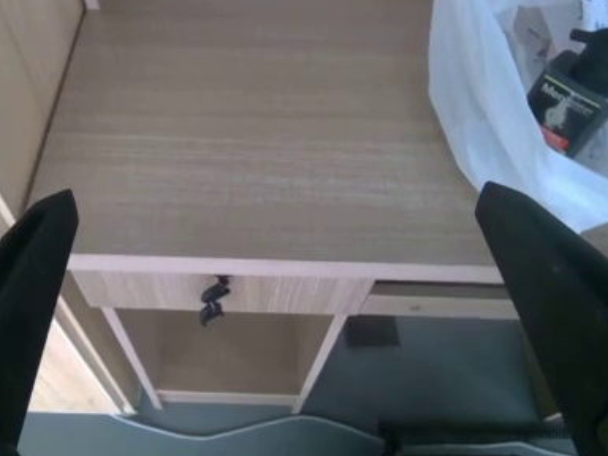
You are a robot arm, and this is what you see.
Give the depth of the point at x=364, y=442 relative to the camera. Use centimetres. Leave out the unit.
107.7
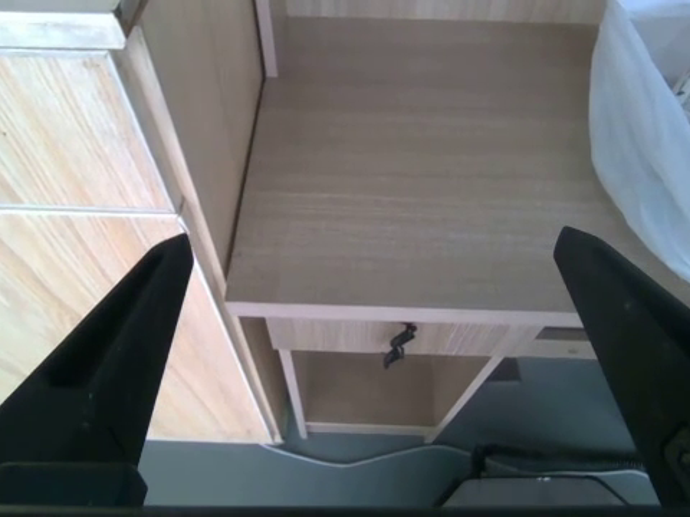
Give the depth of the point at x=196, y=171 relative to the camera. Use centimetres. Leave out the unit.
35.1
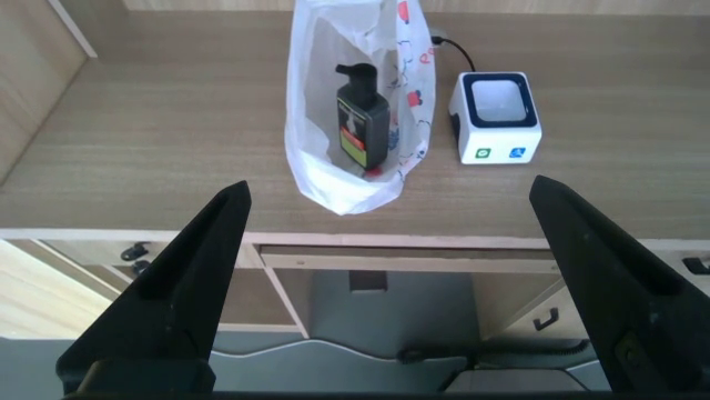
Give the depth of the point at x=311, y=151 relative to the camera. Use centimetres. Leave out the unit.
39.6
